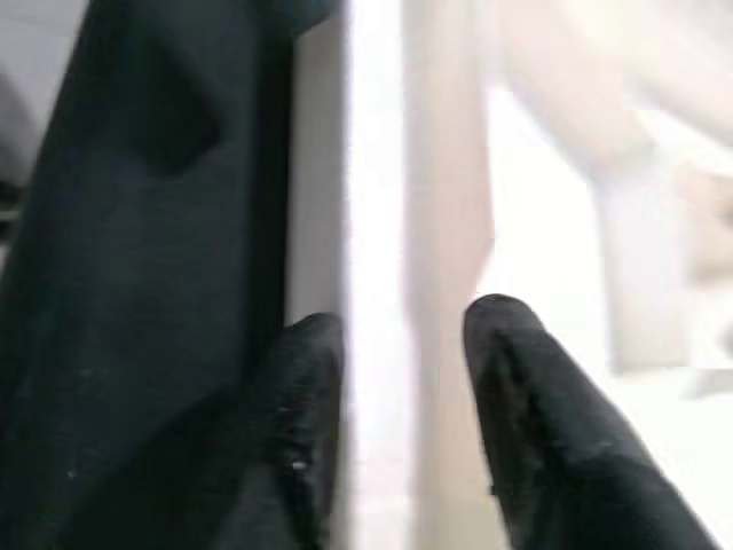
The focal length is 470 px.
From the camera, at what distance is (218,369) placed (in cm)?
14.0

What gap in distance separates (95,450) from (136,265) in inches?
2.05

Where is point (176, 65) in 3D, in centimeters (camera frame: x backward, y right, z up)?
(-16.0, -6.7, 7.1)

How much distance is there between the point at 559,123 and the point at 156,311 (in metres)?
0.214

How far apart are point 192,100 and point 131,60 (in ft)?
0.073

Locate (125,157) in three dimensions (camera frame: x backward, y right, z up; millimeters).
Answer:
(-147, -78, 36)

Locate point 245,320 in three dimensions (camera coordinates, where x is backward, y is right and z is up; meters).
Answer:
(-0.148, -0.039, -0.015)

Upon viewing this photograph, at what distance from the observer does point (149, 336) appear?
0.442 ft

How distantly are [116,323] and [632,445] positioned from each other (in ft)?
0.419

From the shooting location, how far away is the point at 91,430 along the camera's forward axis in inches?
4.71

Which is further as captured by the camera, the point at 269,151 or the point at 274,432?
the point at 269,151

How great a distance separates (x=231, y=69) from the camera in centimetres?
17.2

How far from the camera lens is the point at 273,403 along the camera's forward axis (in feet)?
0.216

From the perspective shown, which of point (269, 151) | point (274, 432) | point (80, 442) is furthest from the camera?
point (269, 151)

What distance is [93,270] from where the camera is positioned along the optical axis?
13.3cm

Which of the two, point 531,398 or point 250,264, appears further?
point 250,264

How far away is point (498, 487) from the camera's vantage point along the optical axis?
7.6 centimetres

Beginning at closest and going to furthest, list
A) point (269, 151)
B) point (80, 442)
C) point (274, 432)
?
point (274, 432)
point (80, 442)
point (269, 151)

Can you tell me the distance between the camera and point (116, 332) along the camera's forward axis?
13.0cm

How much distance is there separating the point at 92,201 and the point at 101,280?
0.98 inches

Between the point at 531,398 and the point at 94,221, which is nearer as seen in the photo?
the point at 531,398

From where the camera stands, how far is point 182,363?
0.136 metres
